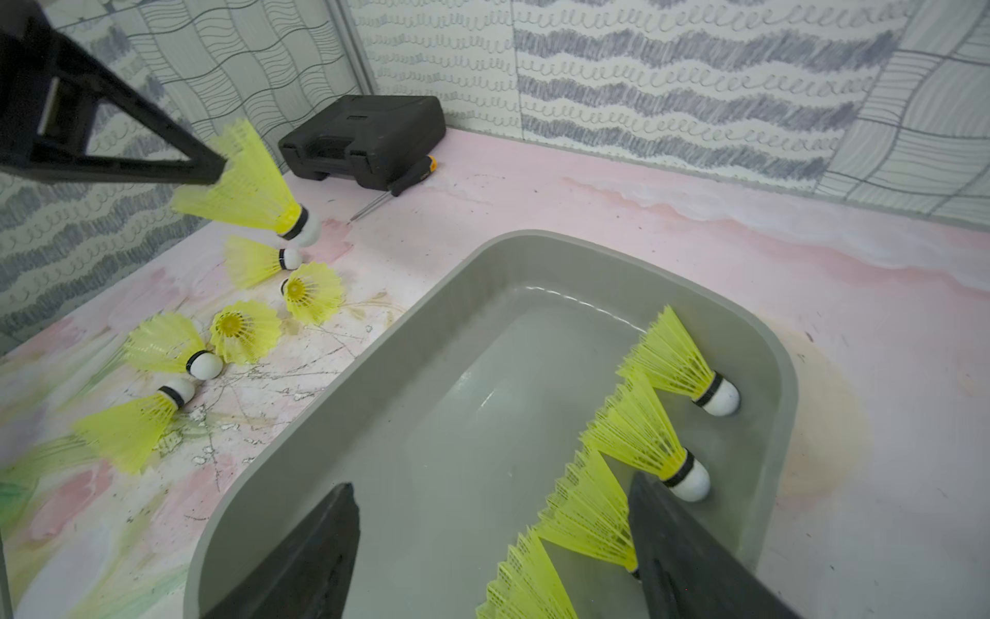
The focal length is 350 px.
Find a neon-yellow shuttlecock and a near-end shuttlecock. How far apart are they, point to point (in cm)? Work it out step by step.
Neon-yellow shuttlecock: pixel (245, 329), depth: about 38.1 cm
Near-end shuttlecock: pixel (163, 346), depth: about 35.4 cm
Difference in the image plane: about 6.7 cm
Depth difference = 38.1 - 35.4 = 2.7 cm
Straight-line distance = sqrt(difference in the image plane^2 + depth difference^2) = sqrt(6.7^2 + 2.7^2) = 7.2 cm
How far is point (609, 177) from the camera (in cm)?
47.5
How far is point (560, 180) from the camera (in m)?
0.490
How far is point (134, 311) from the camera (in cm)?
46.7
